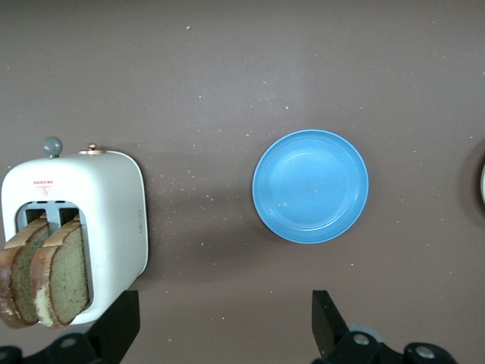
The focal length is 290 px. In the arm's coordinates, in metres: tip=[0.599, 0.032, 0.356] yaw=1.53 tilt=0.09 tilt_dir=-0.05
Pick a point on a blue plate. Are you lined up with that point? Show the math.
Blue plate: at (311, 181)
Where the gripper would land: (239, 183)
Offset right in the picture: about 0.126 m
Offset up in the picture: about 0.002 m
Picture right, in the arm's axes = (cos(yaw), sin(yaw)) = (cos(1.53), sin(1.53)) = (0.041, 0.999)
Picture up, in the arm's axes = (-sin(yaw), cos(yaw)) = (-0.999, 0.041)
Move = offset right * picture right + offset up * picture up = 0.126 * (0.041, 0.999) + 0.002 * (-0.999, 0.041) = (0.003, 0.126) m
Goal = tip + move = (0.599, 0.032) + (0.003, 0.126) = (0.602, 0.158) m
Distance to move = sqrt(0.003^2 + 0.126^2) = 0.126 m
Lined up (within 0.02 m)? 0.126 >= 0.02, so no
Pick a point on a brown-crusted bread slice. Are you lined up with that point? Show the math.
Brown-crusted bread slice: at (17, 310)
Where the gripper would land: (239, 183)
Offset right in the picture: about -0.232 m
Offset up in the picture: about -0.092 m
Picture right, in the arm's axes = (cos(yaw), sin(yaw)) = (cos(1.53), sin(1.53)) = (0.041, 0.999)
Picture up, in the arm's axes = (-sin(yaw), cos(yaw)) = (-0.999, 0.041)
Move = offset right * picture right + offset up * picture up = -0.232 * (0.041, 0.999) + (-0.092) * (-0.999, 0.041) = (0.082, -0.236) m
Goal = tip + move = (0.599, 0.032) + (0.082, -0.236) = (0.681, -0.204) m
Distance to move = sqrt(0.082^2 + (-0.236)^2) = 0.250 m
Lined up (within 0.02 m)? 0.250 >= 0.02, so no
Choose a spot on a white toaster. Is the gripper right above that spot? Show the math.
White toaster: at (95, 185)
Where the gripper would land: (239, 183)
Offset right in the picture: about -0.176 m
Offset up in the picture: about 0.028 m
Picture right, in the arm's axes = (cos(yaw), sin(yaw)) = (cos(1.53), sin(1.53)) = (0.041, 0.999)
Picture up, in the arm's axes = (-sin(yaw), cos(yaw)) = (-0.999, 0.041)
Move = offset right * picture right + offset up * picture up = -0.176 * (0.041, 0.999) + 0.028 * (-0.999, 0.041) = (-0.035, -0.175) m
Goal = tip + move = (0.599, 0.032) + (-0.035, -0.175) = (0.564, -0.143) m
Distance to move = sqrt((-0.035)^2 + (-0.175)^2) = 0.178 m
Lined up (within 0.02 m)? 0.178 >= 0.02, so no
